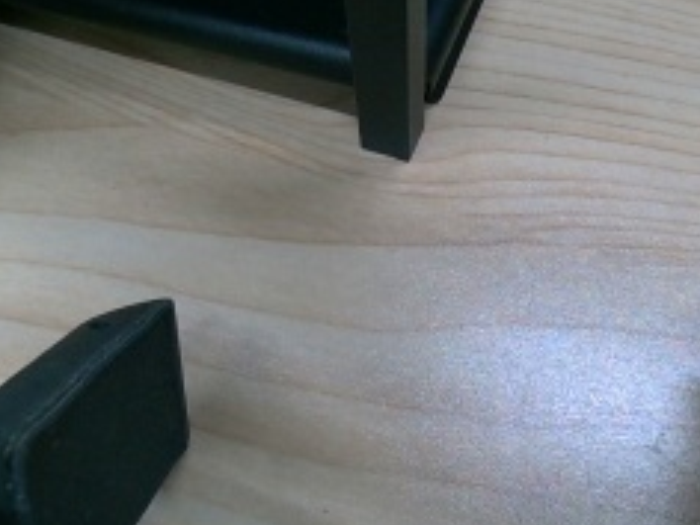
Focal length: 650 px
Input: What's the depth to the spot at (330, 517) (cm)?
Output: 13.0 cm
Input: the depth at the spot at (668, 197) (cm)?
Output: 15.0 cm
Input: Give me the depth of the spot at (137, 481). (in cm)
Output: 8.7 cm
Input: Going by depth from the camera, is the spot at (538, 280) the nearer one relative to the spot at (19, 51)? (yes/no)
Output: Yes
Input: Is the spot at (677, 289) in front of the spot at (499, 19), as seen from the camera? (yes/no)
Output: Yes
